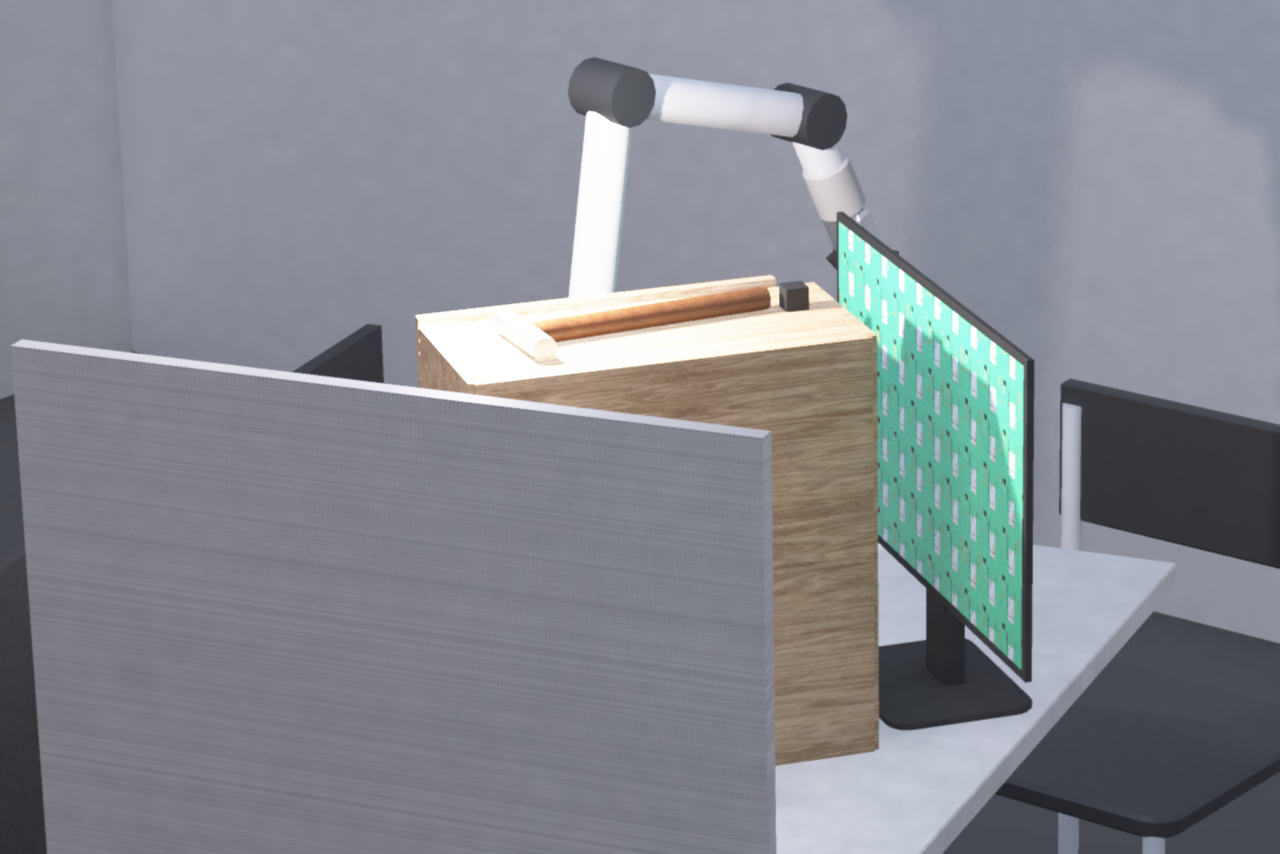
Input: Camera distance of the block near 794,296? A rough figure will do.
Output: 4.7m
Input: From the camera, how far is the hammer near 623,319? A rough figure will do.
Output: 4.6m
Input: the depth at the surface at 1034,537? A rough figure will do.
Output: 7.6m
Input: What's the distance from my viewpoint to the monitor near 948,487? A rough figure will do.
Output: 4.8m
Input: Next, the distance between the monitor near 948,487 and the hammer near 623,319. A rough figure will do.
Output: 0.4m
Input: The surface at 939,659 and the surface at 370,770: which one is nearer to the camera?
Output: the surface at 370,770
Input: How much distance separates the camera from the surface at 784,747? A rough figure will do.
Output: 4.7m
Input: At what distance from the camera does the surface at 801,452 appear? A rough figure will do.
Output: 4.6m
